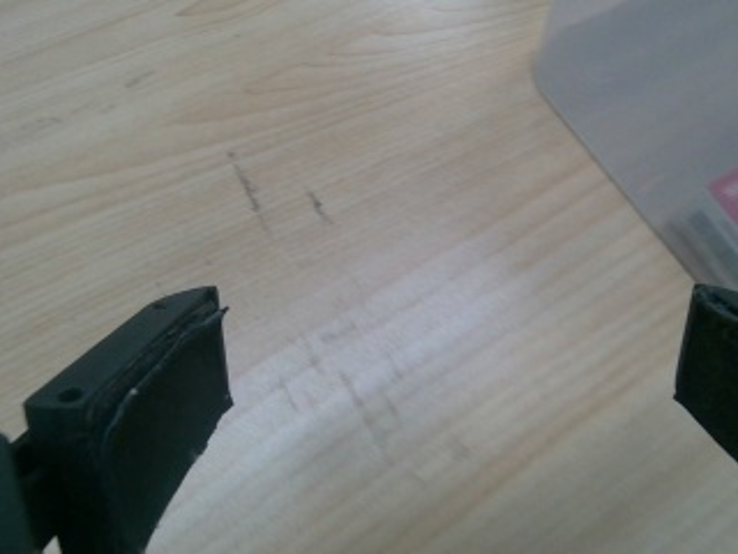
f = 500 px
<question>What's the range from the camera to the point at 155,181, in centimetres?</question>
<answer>Looking through the camera, the point at 155,181 is about 19.7 centimeters away.</answer>
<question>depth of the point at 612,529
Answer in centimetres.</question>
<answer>Relative to the camera, the point at 612,529 sits at a depth of 14.8 centimeters.</answer>
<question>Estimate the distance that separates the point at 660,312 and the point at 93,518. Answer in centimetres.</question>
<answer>The point at 660,312 and the point at 93,518 sit about 17.7 centimeters from each other.</answer>
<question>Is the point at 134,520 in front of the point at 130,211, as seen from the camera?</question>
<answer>yep</answer>
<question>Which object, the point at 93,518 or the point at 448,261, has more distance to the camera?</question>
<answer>Of the point at 93,518 and the point at 448,261, the camera is farther from the point at 448,261.</answer>
